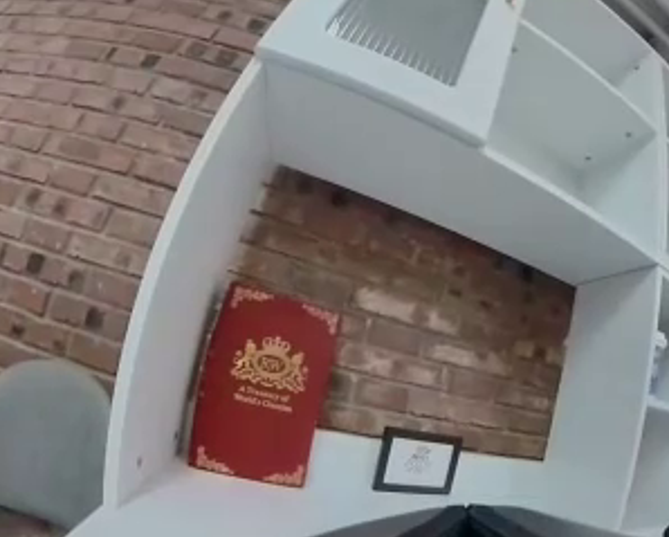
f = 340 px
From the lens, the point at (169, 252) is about 36.4 cm away.
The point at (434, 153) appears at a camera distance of 46.5 cm.
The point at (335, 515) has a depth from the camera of 38.7 cm.
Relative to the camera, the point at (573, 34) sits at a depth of 67.1 cm.
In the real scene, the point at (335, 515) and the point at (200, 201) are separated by 41.6 cm, point to point.
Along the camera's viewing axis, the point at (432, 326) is 67.4 cm out.
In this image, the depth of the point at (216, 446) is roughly 47.0 cm.
